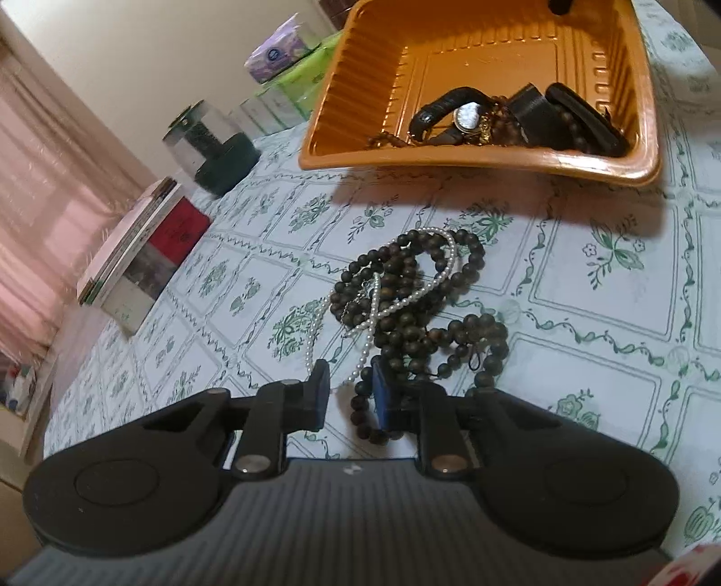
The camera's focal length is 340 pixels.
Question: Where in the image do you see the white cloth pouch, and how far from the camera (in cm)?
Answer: I don't see any white cloth pouch in this image.

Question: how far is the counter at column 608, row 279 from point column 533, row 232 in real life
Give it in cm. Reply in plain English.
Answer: About 5.0 cm, straight-line.

